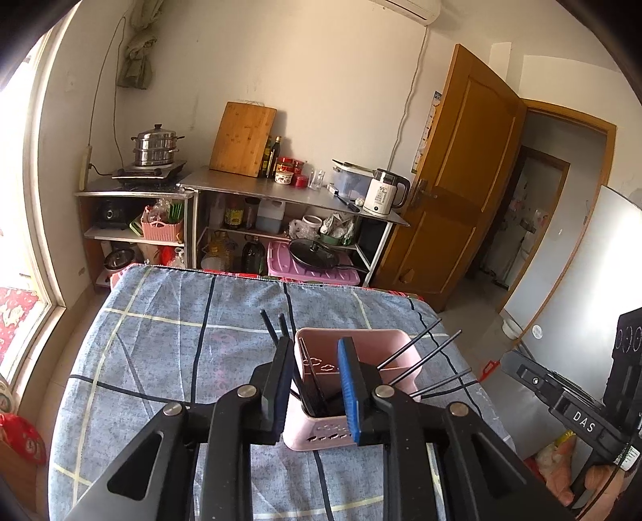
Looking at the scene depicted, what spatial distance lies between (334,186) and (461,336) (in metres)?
1.585

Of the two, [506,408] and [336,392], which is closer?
[336,392]

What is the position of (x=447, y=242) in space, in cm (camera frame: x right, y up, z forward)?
(90.9, 26.7, 154.9)

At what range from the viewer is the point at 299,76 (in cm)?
110.0

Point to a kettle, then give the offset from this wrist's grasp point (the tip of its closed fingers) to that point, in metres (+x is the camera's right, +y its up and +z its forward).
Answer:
(385, 194), offset (0.345, 0.471, 1.041)

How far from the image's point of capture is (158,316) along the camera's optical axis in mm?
377

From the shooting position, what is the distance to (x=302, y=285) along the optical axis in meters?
0.573

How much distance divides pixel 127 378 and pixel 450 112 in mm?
1693

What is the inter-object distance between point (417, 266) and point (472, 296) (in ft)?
4.938

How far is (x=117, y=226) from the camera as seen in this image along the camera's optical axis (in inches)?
39.89

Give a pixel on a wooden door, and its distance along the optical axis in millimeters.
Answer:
(462,180), 1279 millimeters

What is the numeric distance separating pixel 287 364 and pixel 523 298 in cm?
303.6

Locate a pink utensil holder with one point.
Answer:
[357,334]

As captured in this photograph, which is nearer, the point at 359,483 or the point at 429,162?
the point at 359,483

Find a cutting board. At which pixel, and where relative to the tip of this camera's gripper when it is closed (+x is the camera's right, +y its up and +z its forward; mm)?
(243, 138), offset (-434, 860, 1087)

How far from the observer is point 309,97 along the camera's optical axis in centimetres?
119.4

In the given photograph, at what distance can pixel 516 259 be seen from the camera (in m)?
2.969

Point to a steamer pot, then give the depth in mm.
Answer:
[157, 146], 905 mm

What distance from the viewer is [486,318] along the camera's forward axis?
219.9cm

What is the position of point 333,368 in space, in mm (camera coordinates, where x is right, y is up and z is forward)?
(19, -110, 295)

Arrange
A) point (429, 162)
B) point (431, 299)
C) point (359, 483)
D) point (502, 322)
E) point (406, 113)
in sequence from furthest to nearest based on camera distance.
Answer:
point (502, 322)
point (431, 299)
point (406, 113)
point (429, 162)
point (359, 483)

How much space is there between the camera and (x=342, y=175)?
132.8cm

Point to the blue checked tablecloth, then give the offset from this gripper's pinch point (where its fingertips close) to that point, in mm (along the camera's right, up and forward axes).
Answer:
(181, 321), offset (-244, -38, 258)
